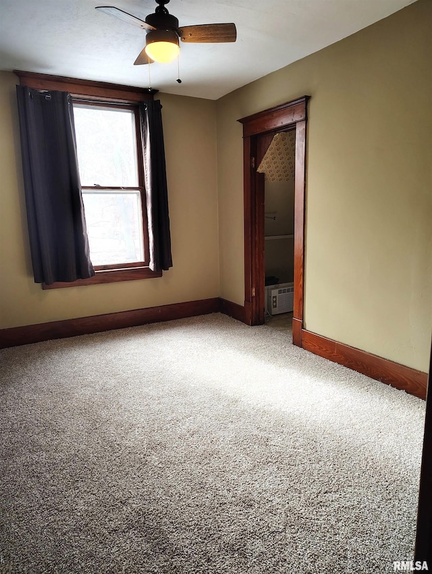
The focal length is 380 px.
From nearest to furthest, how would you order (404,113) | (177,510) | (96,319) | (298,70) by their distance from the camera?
(177,510) → (404,113) → (298,70) → (96,319)

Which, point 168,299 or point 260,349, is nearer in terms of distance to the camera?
point 260,349

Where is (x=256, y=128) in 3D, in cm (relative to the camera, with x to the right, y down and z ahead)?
(42, -162, 388)

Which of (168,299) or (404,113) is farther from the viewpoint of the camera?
(168,299)

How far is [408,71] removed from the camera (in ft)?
8.11

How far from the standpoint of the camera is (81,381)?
2.98 meters

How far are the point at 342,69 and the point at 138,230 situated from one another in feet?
8.46

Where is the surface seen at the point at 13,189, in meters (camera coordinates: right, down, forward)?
(-1.95, -0.94, 3.65)

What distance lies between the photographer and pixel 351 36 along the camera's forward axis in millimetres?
2816

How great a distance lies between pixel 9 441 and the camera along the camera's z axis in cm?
220

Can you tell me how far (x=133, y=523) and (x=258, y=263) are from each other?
10.1 feet

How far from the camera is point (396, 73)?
2.54 metres

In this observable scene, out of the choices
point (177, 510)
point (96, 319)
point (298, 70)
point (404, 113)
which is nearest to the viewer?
point (177, 510)

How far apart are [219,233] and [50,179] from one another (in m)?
2.02

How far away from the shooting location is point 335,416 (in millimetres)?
2387

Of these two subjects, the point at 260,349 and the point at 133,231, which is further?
the point at 133,231

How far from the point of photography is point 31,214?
364 centimetres

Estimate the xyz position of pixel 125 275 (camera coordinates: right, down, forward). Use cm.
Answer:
(-102, -13, 429)

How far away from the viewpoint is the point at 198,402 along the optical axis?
2611 mm

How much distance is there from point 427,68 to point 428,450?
2339 mm

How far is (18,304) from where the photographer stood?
379cm

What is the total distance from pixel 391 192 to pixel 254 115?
182cm

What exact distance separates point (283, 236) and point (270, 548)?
13.4 feet
